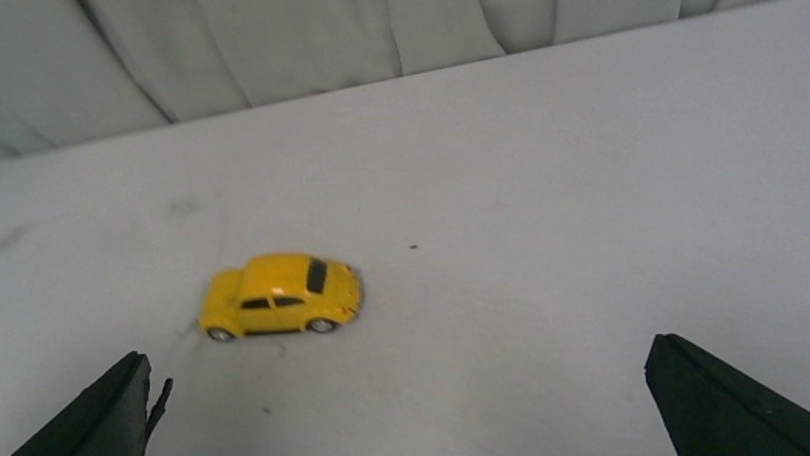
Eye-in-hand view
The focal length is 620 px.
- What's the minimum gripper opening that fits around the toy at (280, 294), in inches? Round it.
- Maybe 2 inches.
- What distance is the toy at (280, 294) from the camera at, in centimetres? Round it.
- Roughly 36 centimetres from the viewpoint.
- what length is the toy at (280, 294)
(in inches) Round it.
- 4 inches or so.
